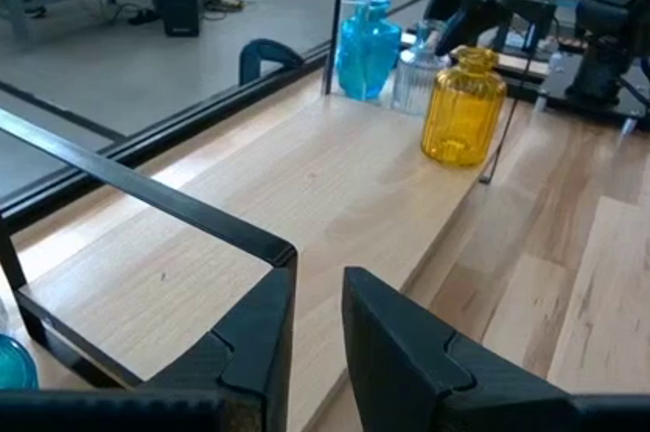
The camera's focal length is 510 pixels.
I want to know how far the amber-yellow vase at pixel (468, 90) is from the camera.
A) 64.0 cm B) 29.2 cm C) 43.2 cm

C) 43.2 cm

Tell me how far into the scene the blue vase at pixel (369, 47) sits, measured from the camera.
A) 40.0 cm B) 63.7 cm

B) 63.7 cm

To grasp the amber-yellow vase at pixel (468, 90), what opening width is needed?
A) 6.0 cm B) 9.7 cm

A) 6.0 cm

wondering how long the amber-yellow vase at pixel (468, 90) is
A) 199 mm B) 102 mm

B) 102 mm

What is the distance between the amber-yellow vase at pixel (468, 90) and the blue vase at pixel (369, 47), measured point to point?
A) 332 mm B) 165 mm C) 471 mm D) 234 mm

D) 234 mm

